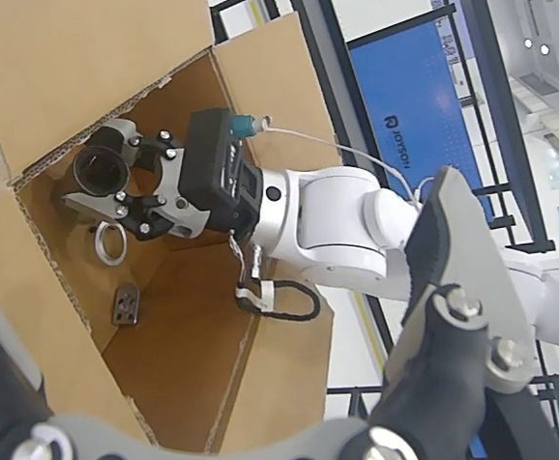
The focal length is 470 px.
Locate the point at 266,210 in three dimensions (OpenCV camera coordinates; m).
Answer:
(-0.011, -0.016, 0.383)

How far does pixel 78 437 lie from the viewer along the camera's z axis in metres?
0.062

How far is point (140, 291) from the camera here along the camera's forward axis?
520 millimetres

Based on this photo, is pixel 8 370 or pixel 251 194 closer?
pixel 8 370

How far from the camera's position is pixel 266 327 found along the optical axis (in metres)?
0.441

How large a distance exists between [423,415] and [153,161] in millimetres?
355

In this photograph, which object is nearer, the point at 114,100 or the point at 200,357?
the point at 114,100

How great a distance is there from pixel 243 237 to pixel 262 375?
11.5 centimetres

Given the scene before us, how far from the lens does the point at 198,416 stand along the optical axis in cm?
35.1

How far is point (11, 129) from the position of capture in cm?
19.0

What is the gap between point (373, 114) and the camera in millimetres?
3146

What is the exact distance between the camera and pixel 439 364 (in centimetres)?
8.2

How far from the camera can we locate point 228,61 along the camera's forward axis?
45.5 centimetres

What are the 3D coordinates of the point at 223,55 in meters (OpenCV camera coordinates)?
(-0.055, -0.176, 0.450)

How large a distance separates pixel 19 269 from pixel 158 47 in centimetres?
18.7

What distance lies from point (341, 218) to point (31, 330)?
0.844ft

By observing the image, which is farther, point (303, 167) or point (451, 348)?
point (303, 167)

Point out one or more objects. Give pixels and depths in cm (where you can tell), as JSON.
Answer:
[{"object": "small dark bracket", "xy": [127, 306], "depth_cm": 46.9}, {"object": "white ring", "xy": [108, 244]}]
